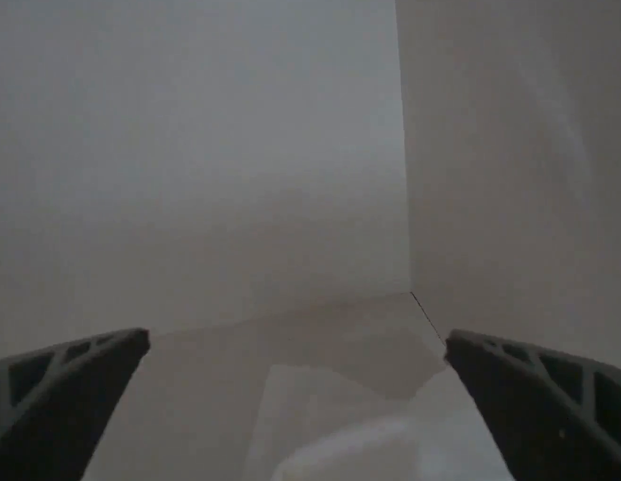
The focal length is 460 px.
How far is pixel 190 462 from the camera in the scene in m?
0.392

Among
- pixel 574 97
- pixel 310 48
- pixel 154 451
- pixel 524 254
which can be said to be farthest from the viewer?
pixel 310 48

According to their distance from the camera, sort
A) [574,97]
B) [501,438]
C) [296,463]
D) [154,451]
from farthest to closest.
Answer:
[154,451] → [296,463] → [574,97] → [501,438]

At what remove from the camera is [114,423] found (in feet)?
1.452

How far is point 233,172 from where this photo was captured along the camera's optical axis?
484 mm

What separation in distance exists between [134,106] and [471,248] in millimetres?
346

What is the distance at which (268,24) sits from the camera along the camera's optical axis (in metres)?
0.424

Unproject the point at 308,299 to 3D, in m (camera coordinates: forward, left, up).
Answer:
(0.566, 0.002, -0.074)

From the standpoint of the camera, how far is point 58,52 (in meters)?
0.412

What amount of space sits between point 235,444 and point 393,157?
0.326 m

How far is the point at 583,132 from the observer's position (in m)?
0.222

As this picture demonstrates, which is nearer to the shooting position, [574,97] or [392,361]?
[574,97]

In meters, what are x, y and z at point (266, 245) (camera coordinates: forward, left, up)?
(0.527, 0.050, -0.007)

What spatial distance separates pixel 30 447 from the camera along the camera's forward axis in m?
0.069

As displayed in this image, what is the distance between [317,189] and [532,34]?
29.3 cm

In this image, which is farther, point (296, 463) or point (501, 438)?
point (296, 463)

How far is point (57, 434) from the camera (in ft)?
0.247

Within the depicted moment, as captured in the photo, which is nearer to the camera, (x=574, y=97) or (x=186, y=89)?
(x=574, y=97)

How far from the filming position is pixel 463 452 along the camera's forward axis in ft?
0.813

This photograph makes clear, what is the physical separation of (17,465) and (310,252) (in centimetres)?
47.4

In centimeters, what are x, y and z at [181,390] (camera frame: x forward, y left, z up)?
(47.6, 13.4, -15.7)

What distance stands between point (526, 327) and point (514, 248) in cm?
5.6

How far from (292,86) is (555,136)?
0.275m
